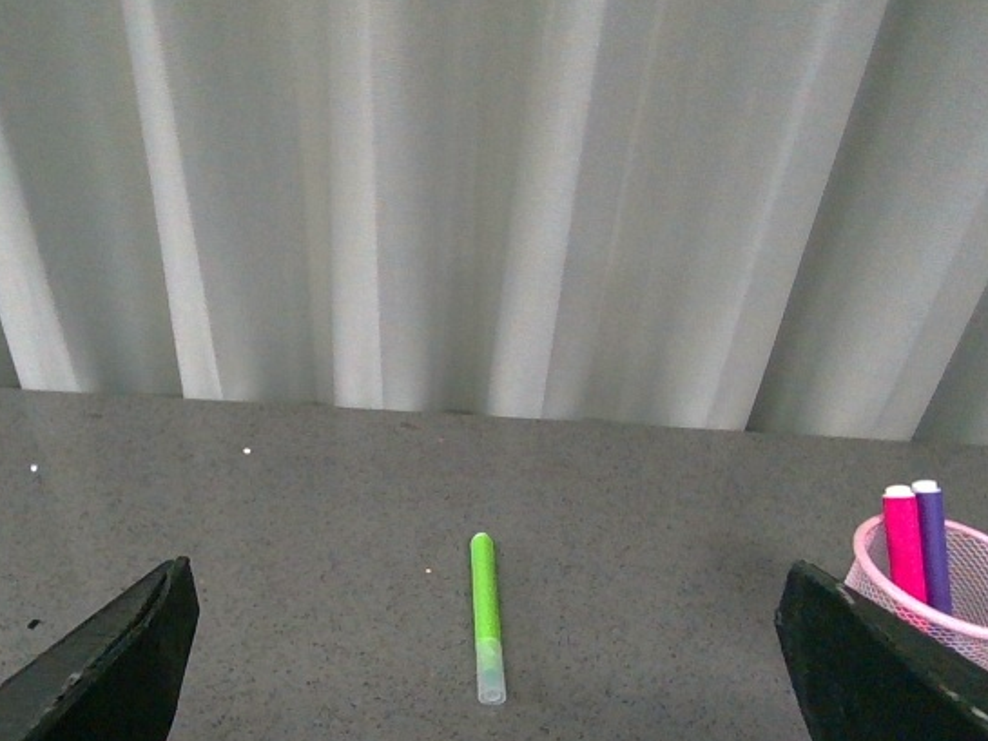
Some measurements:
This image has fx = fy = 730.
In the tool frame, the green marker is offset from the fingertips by 3.6 centimeters right, 24.9 centimeters down and 26.9 centimeters forward.
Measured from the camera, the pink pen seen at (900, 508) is 39.5 centimeters away.
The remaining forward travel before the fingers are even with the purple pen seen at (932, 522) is 23.4 centimeters.
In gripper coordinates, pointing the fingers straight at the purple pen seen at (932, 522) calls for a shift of 27.1 centimeters right and 16.3 centimeters down.
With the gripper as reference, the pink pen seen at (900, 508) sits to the right.
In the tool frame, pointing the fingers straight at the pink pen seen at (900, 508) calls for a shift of 25.9 centimeters right and 16.1 centimeters down.
